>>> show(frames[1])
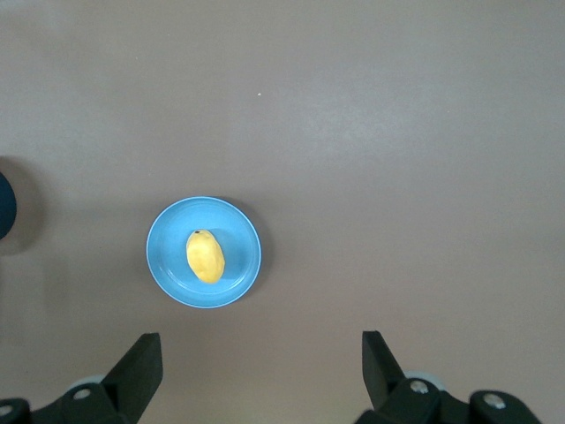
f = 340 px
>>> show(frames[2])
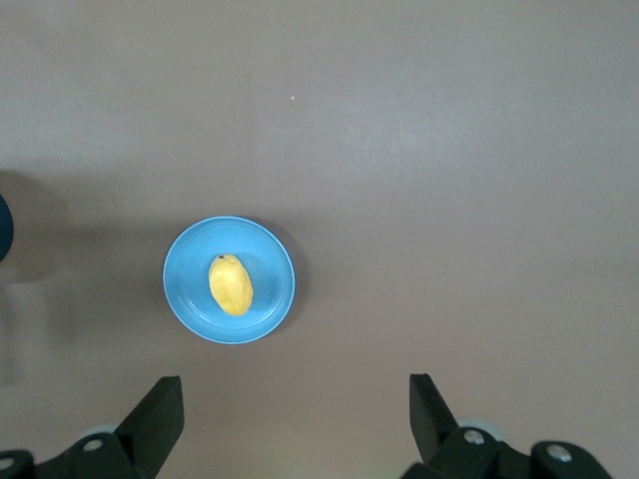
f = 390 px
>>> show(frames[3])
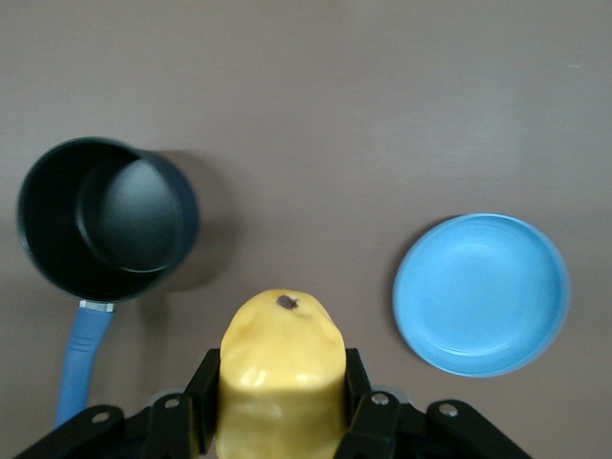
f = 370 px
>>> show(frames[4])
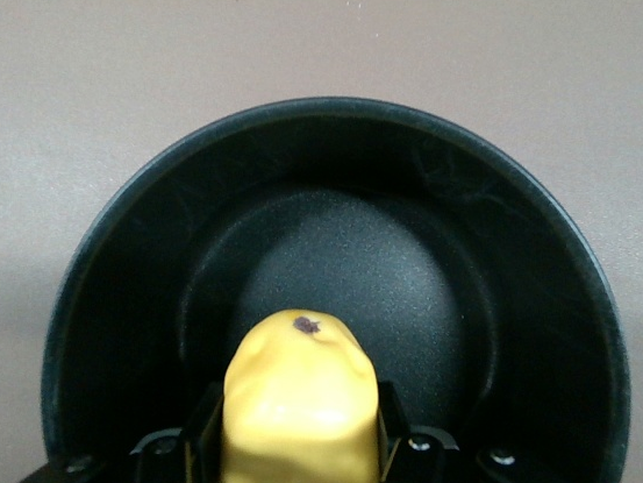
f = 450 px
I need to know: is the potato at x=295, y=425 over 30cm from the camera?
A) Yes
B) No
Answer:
B) No
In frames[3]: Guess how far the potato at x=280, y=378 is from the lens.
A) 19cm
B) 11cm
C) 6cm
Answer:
B) 11cm
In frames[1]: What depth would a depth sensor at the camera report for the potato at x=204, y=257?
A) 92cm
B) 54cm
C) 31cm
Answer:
B) 54cm
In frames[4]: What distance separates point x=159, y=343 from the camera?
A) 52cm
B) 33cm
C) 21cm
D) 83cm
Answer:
C) 21cm
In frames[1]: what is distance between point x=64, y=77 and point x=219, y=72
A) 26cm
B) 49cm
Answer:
A) 26cm
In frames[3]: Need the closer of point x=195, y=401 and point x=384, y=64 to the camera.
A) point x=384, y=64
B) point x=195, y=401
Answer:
B) point x=195, y=401
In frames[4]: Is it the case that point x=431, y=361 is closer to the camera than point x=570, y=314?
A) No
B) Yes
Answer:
A) No
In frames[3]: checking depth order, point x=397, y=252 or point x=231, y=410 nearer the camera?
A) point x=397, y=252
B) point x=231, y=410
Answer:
B) point x=231, y=410
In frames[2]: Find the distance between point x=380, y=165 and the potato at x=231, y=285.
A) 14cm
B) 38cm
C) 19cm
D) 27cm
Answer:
D) 27cm
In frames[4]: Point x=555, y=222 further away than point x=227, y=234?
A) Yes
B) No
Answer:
B) No
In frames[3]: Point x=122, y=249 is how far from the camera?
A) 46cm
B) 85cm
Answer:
A) 46cm
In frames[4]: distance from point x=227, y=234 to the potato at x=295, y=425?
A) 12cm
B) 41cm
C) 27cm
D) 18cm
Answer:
A) 12cm
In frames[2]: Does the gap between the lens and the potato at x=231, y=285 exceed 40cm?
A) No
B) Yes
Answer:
B) Yes
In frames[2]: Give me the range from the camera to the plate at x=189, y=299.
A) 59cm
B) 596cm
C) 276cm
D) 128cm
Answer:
A) 59cm
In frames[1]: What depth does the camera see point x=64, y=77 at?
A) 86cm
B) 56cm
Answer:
B) 56cm
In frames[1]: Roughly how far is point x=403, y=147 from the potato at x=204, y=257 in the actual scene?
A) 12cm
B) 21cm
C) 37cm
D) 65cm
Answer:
C) 37cm
